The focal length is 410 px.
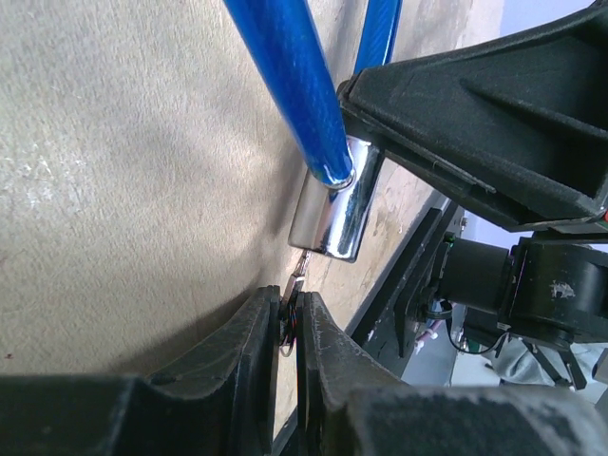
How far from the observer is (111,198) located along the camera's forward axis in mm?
91

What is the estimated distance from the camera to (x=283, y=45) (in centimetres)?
7.1

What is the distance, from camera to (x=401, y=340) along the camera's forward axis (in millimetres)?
349

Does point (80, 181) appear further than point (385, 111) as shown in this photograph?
No

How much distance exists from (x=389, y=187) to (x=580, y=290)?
0.609 ft

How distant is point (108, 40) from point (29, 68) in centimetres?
1.7

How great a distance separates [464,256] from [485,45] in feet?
0.91

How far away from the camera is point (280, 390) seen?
0.613ft

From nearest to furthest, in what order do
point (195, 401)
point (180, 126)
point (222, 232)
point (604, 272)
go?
point (195, 401) < point (180, 126) < point (222, 232) < point (604, 272)

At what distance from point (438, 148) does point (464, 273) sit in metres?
0.28

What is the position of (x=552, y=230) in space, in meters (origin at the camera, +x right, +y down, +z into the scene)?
(0.093, 0.001, 0.151)

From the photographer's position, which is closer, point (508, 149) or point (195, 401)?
point (195, 401)

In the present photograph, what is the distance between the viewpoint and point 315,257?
0.19 metres

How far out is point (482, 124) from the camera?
5.13 inches

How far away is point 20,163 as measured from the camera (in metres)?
0.07

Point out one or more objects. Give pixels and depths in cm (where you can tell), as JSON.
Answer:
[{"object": "tiny key", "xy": [295, 283], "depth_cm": 15.4}, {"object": "chrome lock barrel", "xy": [336, 214], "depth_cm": 13.1}, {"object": "blue cable", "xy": [290, 85]}]

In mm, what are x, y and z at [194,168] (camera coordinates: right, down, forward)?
(-29, -16, 110)

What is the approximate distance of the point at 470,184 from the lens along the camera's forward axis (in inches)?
6.05
